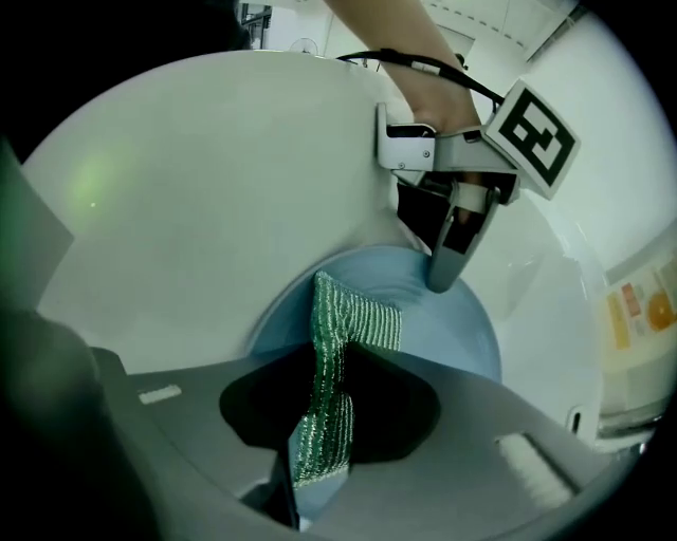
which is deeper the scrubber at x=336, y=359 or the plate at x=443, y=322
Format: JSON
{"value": "plate"}

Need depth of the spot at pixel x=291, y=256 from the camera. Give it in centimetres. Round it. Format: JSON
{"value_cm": 10}

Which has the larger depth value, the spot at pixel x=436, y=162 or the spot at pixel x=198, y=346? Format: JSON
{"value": "spot at pixel x=436, y=162"}

